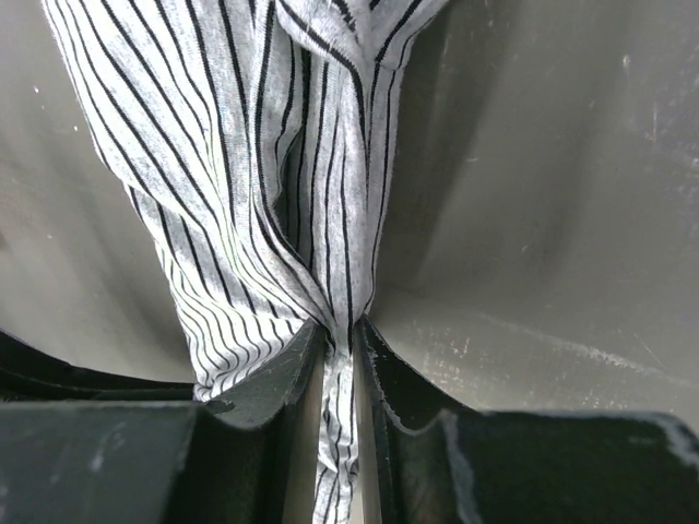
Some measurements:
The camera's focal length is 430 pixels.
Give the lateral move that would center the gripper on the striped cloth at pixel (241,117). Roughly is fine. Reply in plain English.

24mm left to line up with the striped cloth at pixel (241,117).

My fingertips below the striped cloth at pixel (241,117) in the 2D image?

Yes.

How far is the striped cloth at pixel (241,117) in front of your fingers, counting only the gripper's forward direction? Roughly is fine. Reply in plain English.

Approx. 19mm.

